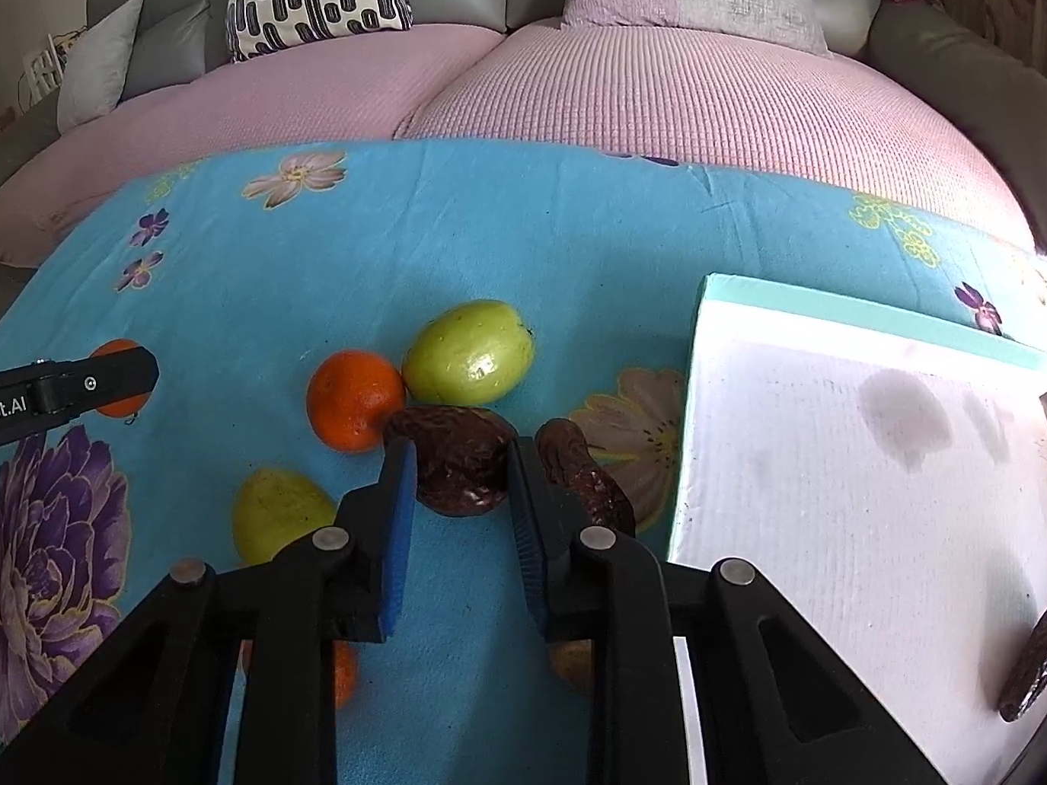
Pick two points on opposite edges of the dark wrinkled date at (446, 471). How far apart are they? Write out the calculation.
Real size ≈ 3.1 cm
Edges: (444, 515), (451, 407)
Apparent size = √((451 - 444)² + (515 - 407)²) = 108 px
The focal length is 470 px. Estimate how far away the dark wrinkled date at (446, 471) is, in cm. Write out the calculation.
Distance from the camera = focal length × real size / apparent size = 470 × 3.1 / 108 = 13.5 cm
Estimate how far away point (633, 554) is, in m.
0.073
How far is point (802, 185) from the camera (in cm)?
24.0
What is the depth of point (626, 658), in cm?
5.0
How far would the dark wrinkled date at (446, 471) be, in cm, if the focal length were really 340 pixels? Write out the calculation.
Distance from the camera = focal length × real size / apparent size = 340 × 3.1 / 108 = 9.8 cm
